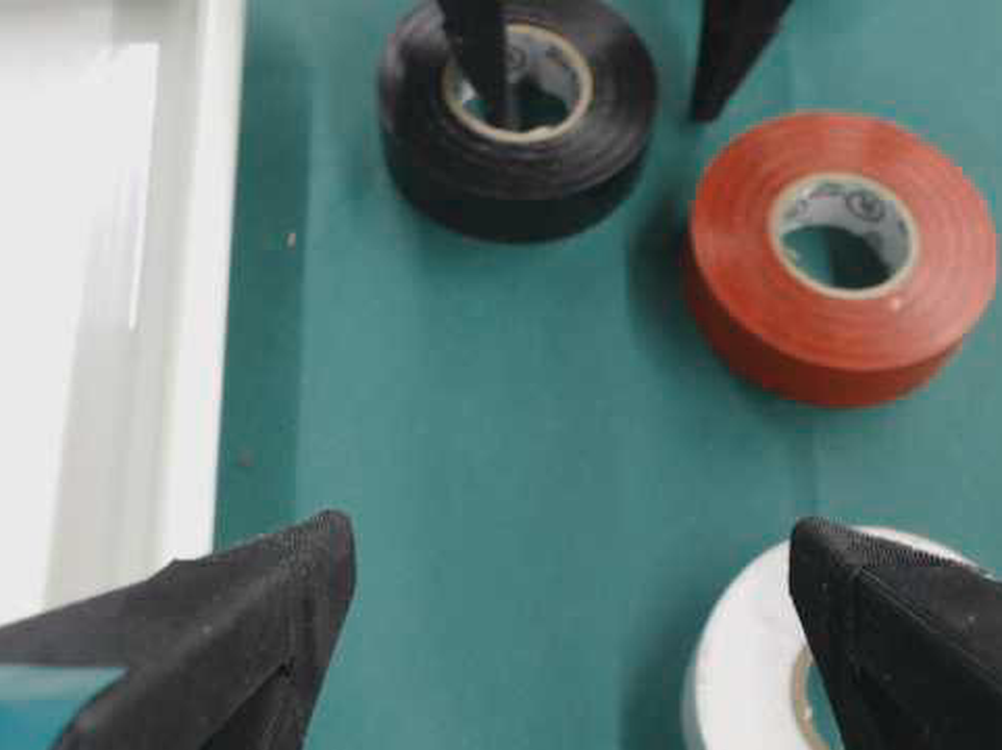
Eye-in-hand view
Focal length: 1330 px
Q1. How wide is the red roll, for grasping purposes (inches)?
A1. Best guess: 2.9 in.

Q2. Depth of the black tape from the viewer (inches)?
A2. 12.5 in, roughly.

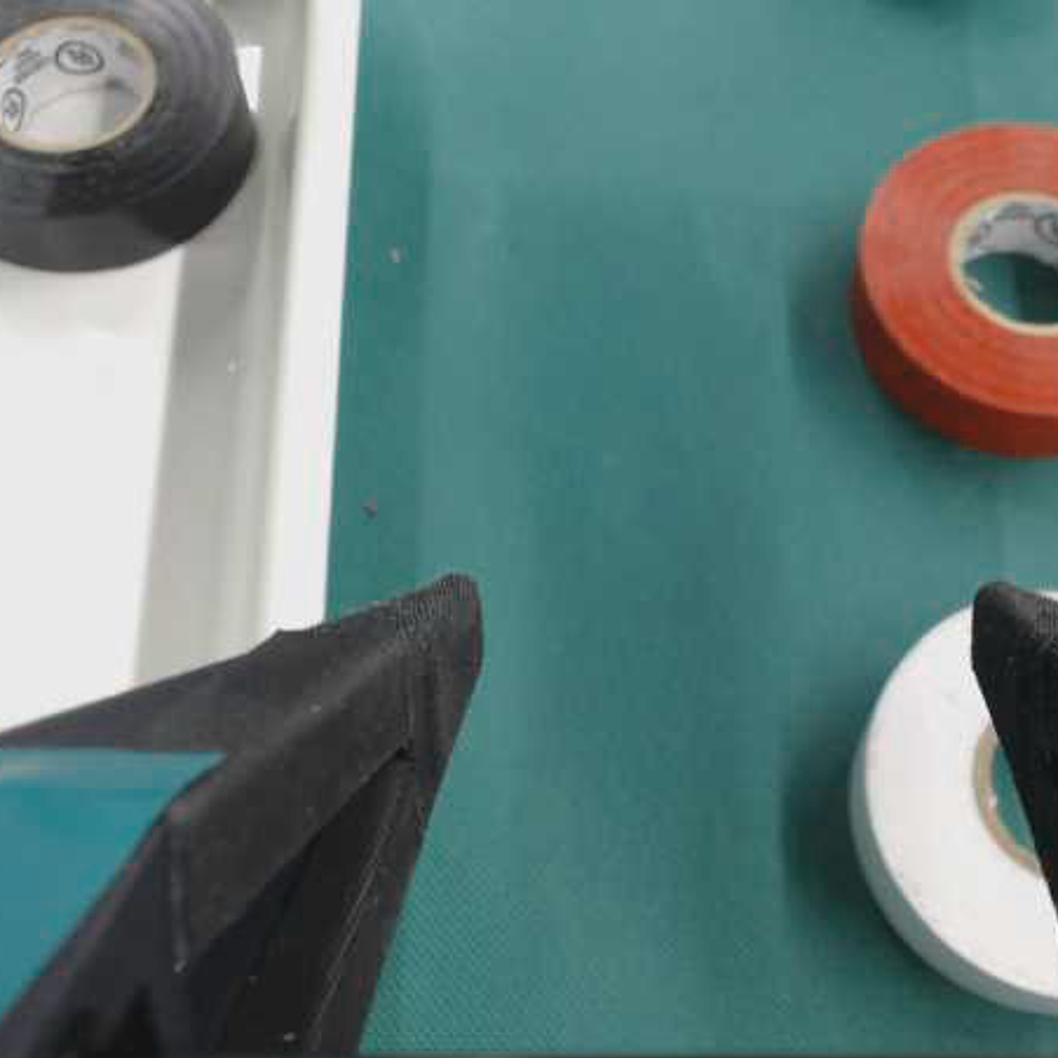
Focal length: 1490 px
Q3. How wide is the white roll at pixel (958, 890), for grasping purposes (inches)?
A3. Best guess: 1.0 in.

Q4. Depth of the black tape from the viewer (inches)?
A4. 12.1 in, roughly.

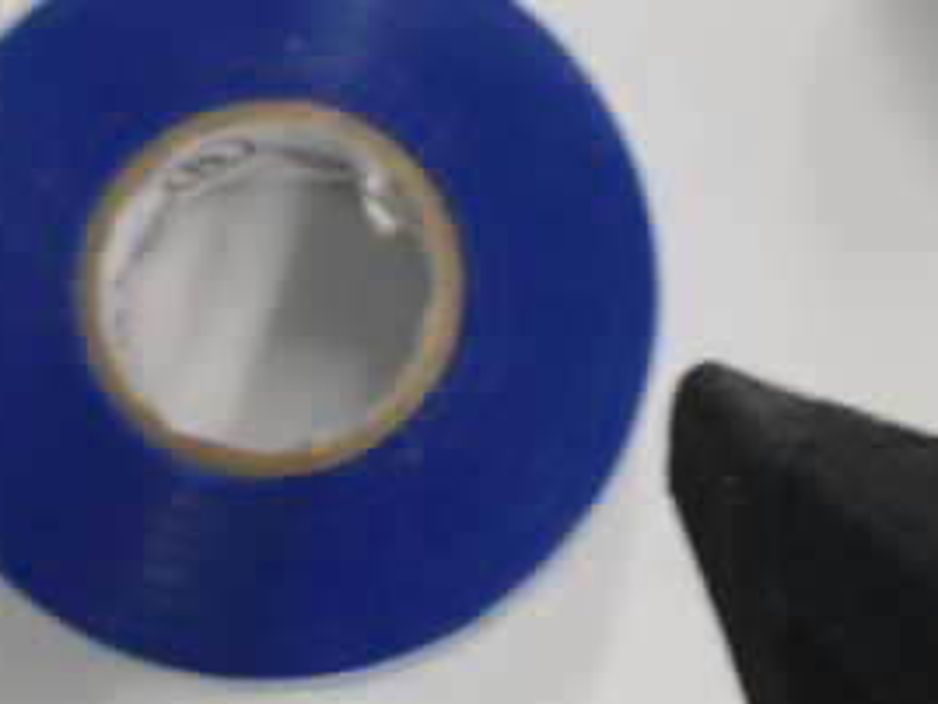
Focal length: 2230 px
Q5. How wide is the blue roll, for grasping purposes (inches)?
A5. Best guess: 2.9 in.

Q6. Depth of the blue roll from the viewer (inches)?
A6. 8.3 in, roughly.

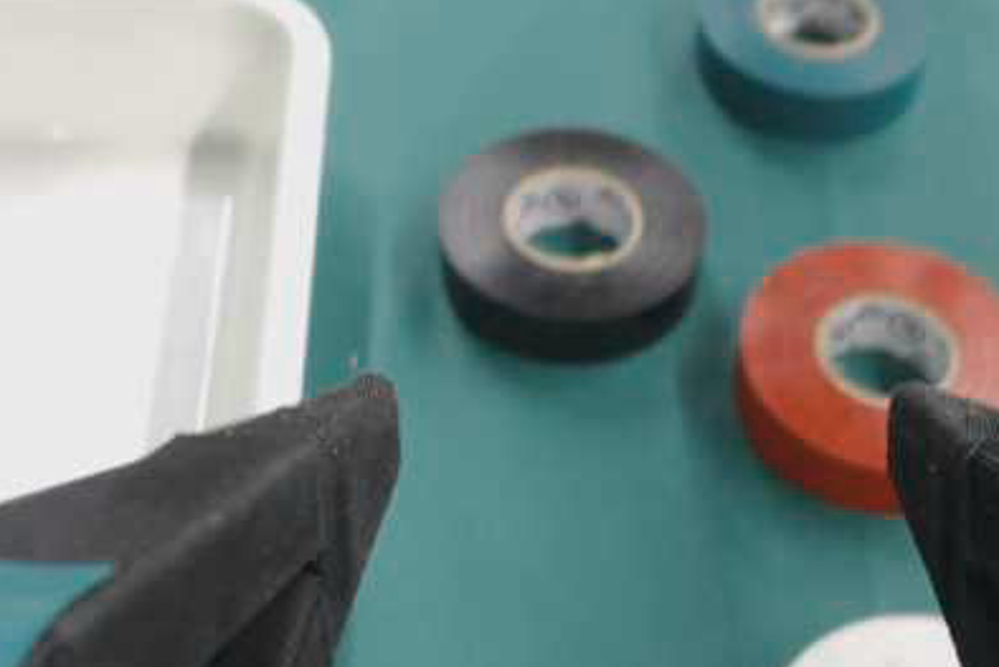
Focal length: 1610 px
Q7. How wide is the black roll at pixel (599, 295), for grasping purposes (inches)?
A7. Best guess: 2.6 in.

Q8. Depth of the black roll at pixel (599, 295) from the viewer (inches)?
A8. 16.1 in, roughly.

